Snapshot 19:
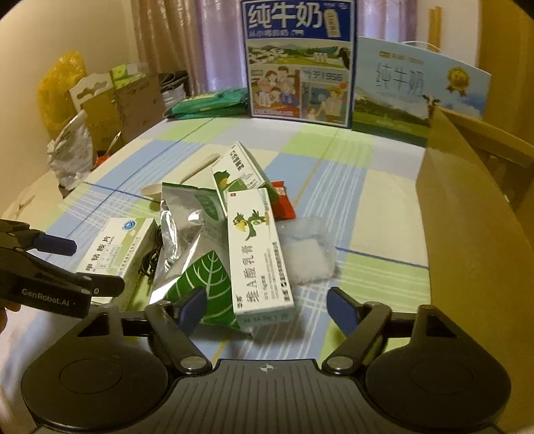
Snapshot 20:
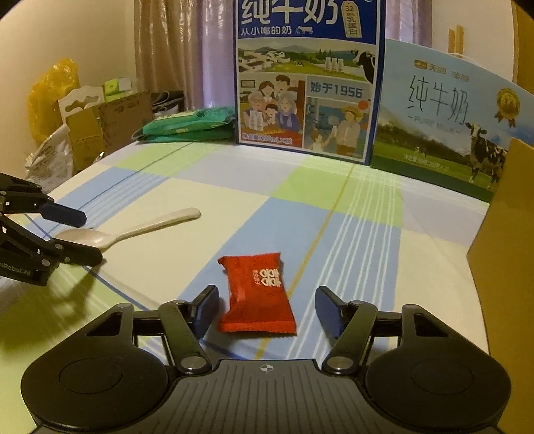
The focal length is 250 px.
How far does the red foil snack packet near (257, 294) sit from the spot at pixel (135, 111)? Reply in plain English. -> Around 1210 millimetres, point to point.
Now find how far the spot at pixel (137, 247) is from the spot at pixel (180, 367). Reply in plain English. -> Around 184 millimetres.
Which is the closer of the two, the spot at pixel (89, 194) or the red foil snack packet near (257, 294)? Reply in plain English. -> The red foil snack packet near (257, 294) is closer.
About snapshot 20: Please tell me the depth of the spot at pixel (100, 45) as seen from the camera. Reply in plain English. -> Roughly 1077 millimetres from the viewpoint.
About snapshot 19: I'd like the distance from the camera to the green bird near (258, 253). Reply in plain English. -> The depth is 179 millimetres.
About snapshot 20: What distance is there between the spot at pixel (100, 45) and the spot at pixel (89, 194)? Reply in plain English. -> About 1711 millimetres.
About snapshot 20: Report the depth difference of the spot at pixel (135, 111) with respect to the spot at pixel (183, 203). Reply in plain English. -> Roughly 722 millimetres farther from the camera.
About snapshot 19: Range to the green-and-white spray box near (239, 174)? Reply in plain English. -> Close to 279 millimetres.
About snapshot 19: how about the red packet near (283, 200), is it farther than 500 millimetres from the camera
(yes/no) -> no
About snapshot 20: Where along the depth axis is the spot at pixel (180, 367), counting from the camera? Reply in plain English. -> 55 millimetres, roughly.
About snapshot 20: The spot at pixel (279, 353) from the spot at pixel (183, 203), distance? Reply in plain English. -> It's about 194 millimetres.
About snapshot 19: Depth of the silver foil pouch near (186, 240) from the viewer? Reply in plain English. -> About 222 millimetres from the camera.
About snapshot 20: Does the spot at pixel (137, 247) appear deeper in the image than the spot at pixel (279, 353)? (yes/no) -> yes
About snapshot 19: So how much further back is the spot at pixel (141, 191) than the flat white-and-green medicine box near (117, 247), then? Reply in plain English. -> Around 73 millimetres deeper.
